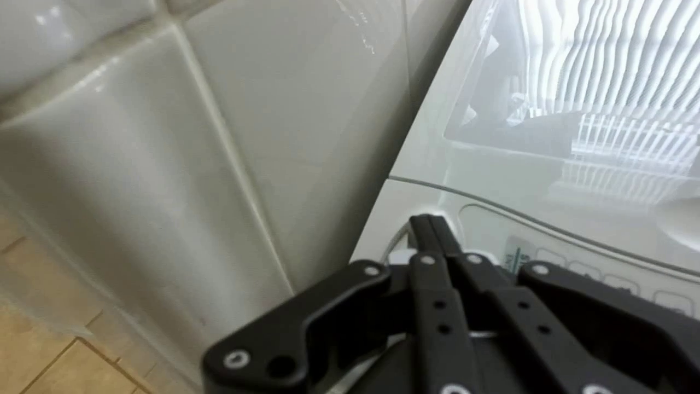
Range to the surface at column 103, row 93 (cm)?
8.6 cm.
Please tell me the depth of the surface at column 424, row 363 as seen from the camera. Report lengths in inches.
It's 2.9 in away.
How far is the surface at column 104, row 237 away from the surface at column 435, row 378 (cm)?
I'd say 8.0 cm.
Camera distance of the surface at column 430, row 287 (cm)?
10.5 cm from the camera.
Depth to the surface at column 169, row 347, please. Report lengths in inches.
4.9 in or so.
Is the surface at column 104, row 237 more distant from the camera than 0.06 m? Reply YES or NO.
YES
